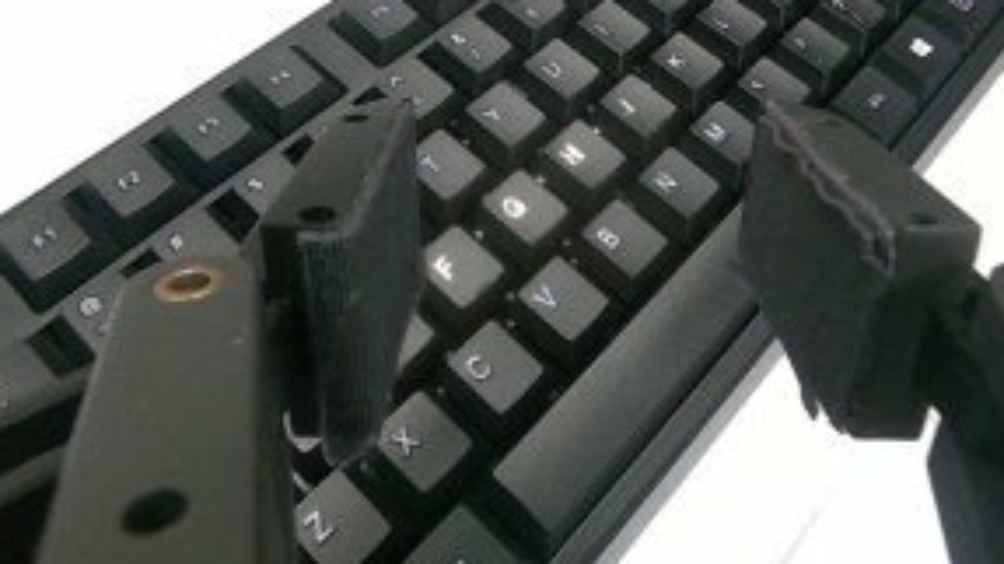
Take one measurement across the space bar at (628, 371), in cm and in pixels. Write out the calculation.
True size ≈ 1.6 cm
Opposite edges: (605, 351), (671, 409)
Size in the image = √((671 − 605)² + (409 − 351)²) = 88 px
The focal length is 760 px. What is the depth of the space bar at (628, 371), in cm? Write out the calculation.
Depth = focal length × true size / size in the image = 760 × 1.6 / 88 = 13.8 cm
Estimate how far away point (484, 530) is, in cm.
12.6
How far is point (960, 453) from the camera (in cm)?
7.6
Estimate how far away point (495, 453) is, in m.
0.137
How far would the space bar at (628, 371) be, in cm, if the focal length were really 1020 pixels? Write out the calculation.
Depth = focal length × true size / size in the image = 1020 × 1.6 / 88 = 18.5 cm
